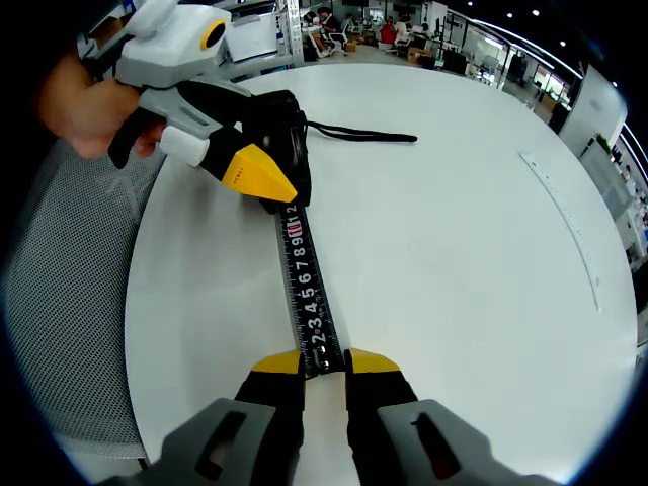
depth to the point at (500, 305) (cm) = 12.8
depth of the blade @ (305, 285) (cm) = 13.1
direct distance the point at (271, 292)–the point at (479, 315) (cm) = 15.6
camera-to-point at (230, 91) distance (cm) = 14.1
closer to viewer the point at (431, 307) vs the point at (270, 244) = point at (431, 307)
